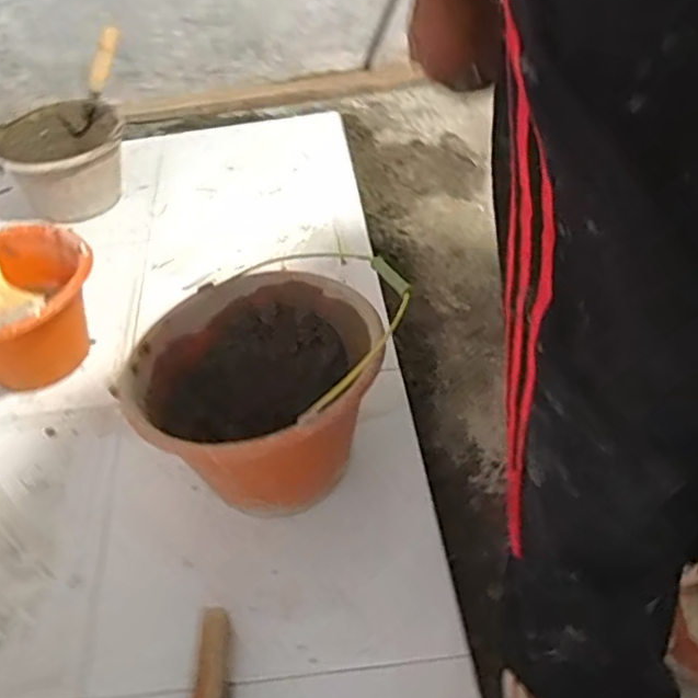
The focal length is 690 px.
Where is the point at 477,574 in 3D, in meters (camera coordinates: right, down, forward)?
(0.145, 0.257, 0.800)

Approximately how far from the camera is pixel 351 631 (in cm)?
74.6

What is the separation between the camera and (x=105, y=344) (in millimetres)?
1067

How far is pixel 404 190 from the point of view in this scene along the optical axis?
142.6 cm

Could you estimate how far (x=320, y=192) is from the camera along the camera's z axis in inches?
53.07

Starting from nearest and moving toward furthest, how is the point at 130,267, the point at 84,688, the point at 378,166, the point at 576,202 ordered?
the point at 576,202 < the point at 84,688 < the point at 130,267 < the point at 378,166

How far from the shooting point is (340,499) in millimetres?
867

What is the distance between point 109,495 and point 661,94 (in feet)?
2.503

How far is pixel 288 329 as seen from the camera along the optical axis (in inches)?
35.26

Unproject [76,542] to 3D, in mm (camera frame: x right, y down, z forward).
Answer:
(-337, 239, 833)

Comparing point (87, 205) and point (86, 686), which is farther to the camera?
point (87, 205)

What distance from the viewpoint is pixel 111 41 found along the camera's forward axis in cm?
126.0

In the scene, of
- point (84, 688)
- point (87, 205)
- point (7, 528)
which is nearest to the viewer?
point (84, 688)

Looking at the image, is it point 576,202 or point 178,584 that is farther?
point 178,584

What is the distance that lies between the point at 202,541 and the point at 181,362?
222mm

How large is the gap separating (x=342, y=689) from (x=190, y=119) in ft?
4.898

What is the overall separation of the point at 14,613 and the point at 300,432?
1.350ft

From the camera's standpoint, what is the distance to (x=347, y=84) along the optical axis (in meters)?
1.812

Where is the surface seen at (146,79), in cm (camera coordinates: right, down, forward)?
(-53.8, -71.5, 178.0)

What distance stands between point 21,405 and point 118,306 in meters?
0.221

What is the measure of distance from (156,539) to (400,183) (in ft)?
2.990

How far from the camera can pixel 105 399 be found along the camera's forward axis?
99.4cm

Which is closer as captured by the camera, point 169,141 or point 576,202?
point 576,202
